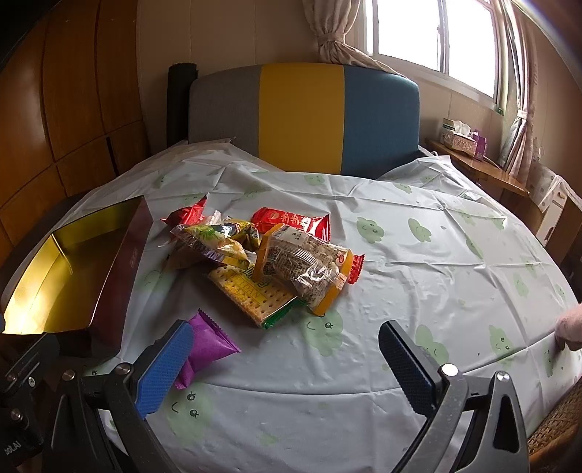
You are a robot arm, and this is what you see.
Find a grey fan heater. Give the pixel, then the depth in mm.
I can't answer that: there isn't a grey fan heater in the photo.
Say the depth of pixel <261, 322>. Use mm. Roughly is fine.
182 mm.
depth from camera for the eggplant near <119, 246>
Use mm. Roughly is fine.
I can't find the eggplant in this picture.
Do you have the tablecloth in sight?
Yes.
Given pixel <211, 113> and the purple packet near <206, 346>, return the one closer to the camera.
The purple packet near <206, 346>.
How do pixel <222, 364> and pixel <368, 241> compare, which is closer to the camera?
Pixel <222, 364>.
